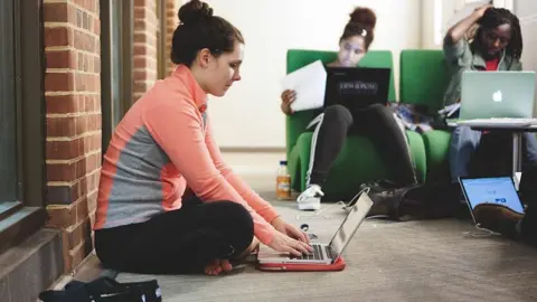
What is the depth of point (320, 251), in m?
2.176
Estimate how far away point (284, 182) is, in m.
3.834
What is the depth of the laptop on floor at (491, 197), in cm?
301.8
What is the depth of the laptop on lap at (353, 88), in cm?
374.8
